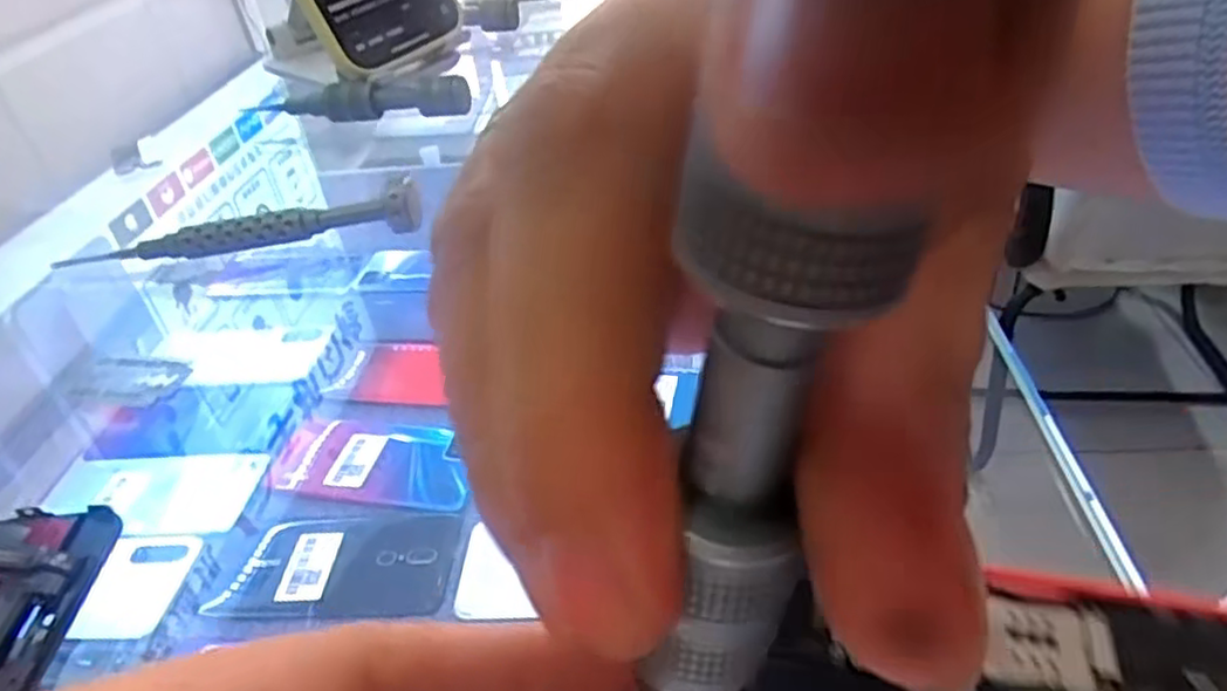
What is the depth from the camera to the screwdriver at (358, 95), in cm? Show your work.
Edge pixels: (242, 110), (472, 96)
Actual span across the line of sight ≈ 10.6 cm
Span in pixels = √((472 − 242)² + (110 − 96)²) = 230 px
Focal length ≈ 770 px
Distance from the camera = focal length × actual span / span in pixels = 770 × 10.6 / 230 = 35.5 cm
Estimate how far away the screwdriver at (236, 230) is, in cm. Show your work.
Edge pixels: (55, 269), (415, 185)
Actual span across the line of sight ≈ 12.7 cm
Span in pixels = √((415 − 55)² + (269 − 185)²) = 370 px
Distance from the camera = focal length × actual span / span in pixels = 770 × 12.7 / 370 = 26.4 cm
